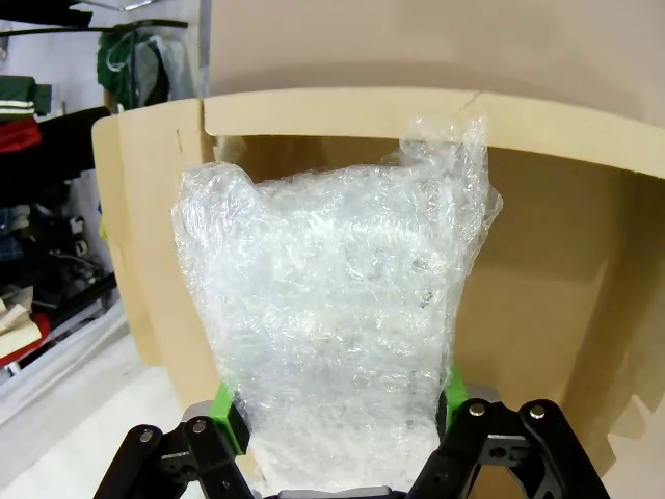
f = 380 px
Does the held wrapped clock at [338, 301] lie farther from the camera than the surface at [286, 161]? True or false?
false

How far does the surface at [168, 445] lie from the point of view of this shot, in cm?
It's 9.2 cm away.

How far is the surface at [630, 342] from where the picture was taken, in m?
0.132 m.

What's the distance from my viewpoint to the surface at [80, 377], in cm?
116.7 cm, roughly.

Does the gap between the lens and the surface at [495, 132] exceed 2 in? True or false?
true

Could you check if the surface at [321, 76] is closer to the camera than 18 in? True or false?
true

